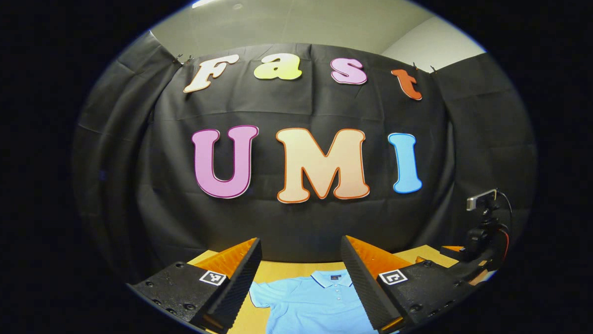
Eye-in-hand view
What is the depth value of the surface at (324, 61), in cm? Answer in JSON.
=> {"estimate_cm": 66.3}
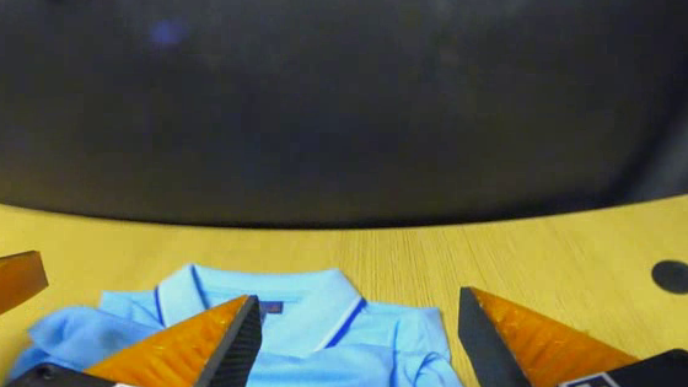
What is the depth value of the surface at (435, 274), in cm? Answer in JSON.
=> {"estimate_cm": 33.2}
